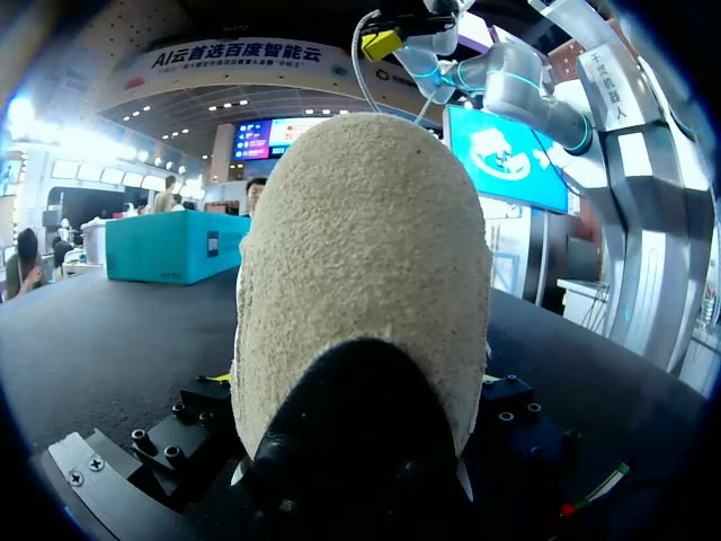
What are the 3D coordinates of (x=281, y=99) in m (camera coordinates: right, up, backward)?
(-2.499, 5.667, -5.837)

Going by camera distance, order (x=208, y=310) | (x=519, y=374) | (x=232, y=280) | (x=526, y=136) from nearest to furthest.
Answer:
(x=519, y=374)
(x=208, y=310)
(x=232, y=280)
(x=526, y=136)

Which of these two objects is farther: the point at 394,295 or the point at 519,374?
the point at 519,374

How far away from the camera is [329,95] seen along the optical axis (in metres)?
6.060

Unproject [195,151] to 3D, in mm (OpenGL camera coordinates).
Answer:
(-5120, 3900, -5423)

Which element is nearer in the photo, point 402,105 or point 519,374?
point 519,374

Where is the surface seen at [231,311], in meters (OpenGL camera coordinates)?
(-0.159, -0.045, -0.267)

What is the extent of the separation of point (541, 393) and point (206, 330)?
30.3cm

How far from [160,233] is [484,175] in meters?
1.705

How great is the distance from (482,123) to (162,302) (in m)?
1.927

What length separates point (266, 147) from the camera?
654.6 cm

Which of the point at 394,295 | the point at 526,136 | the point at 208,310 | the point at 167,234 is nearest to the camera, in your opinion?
the point at 394,295

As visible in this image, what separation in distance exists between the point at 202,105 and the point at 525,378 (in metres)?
8.654

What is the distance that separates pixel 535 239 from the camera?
1.588 metres

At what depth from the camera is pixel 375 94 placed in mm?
5714

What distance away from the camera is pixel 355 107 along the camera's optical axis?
6.570 meters

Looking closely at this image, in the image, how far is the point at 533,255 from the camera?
1622 millimetres

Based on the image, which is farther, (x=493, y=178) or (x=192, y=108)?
(x=192, y=108)

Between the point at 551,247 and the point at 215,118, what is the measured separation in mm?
8683

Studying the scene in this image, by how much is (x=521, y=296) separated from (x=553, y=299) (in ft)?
1.075

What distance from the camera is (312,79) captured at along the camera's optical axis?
17.885 ft

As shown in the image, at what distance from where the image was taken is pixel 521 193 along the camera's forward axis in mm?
1327

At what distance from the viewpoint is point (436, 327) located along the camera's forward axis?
4.6 cm
